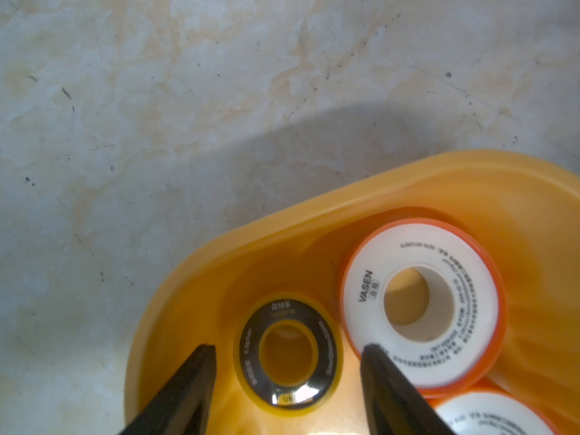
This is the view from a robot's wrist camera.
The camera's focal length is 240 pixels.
Please tell me the depth of the spot at 498,289 as seen from the camera.
Answer: 10.5 centimetres
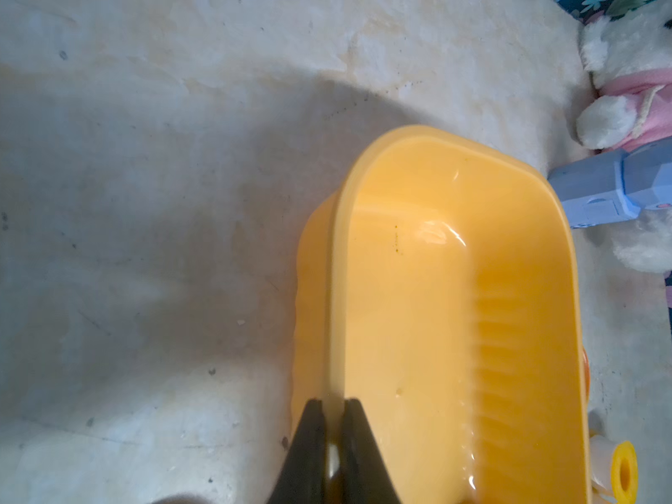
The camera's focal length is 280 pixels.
Please tell me the depth of the blue gadget at 628,182 as seen from the camera.
Answer: 23.5 centimetres
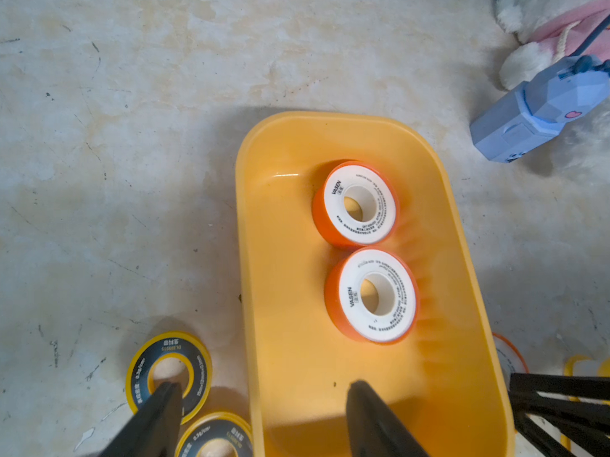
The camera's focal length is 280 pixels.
Please tell me the depth of the spot at 370,19 as seen from the camera.
Answer: 36.4 centimetres
